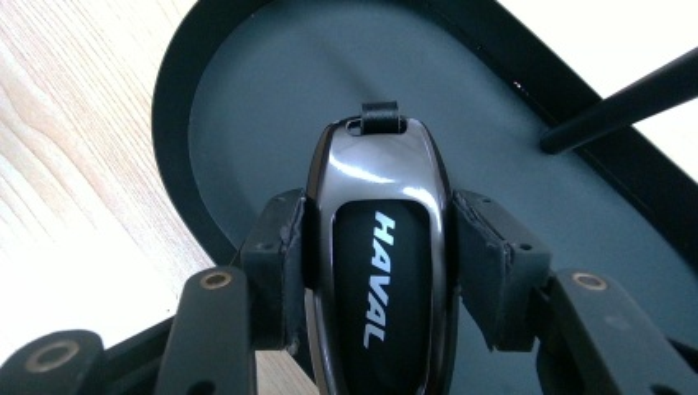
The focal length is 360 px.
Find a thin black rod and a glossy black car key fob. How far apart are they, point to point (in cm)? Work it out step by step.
Thin black rod: at (618, 102), depth: about 12.2 cm
Glossy black car key fob: at (387, 247), depth: about 8.2 cm
Offset in the image plane: about 9.4 cm
Depth offset = 12.2 - 8.2 = 4.0 cm
Distance = sqrt(offset in the image plane^2 + depth offset^2) = sqrt(9.4^2 + 4.0^2) = 10.2 cm
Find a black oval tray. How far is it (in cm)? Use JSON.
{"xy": [272, 74], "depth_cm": 17.8}
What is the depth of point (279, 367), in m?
0.16
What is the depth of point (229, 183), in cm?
17.2
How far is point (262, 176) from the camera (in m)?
0.17
